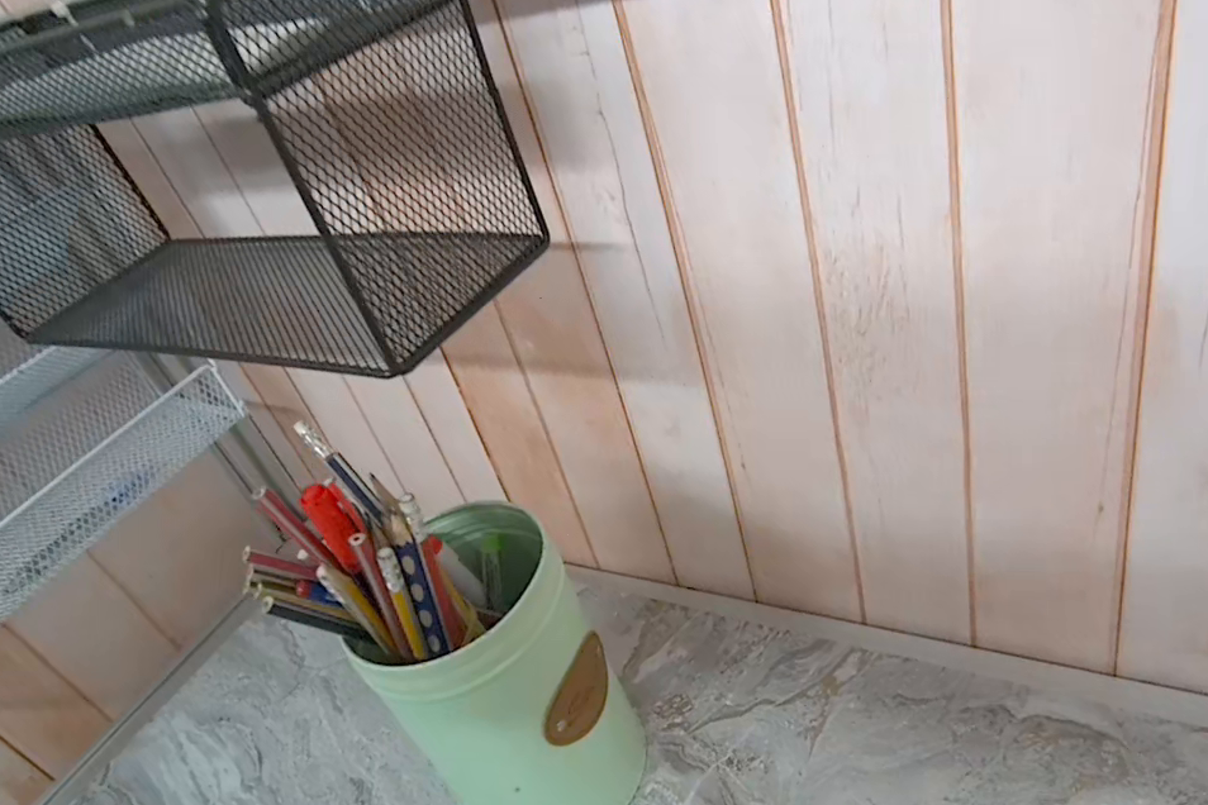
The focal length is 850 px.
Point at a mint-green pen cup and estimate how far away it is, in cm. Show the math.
Position in the image: (518, 715)
Edge pixels: (422, 749), (586, 620)
Apparent size = √((586 − 422)² + (749 − 620)²) = 209 px
Real size ≈ 9.6 cm
Distance from the camera = focal length × real size ÷ apparent size = 850 × 9.6 ÷ 209 = 39.0 cm
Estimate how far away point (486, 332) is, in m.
0.546
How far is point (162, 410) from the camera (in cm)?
59.8
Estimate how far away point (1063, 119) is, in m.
0.319
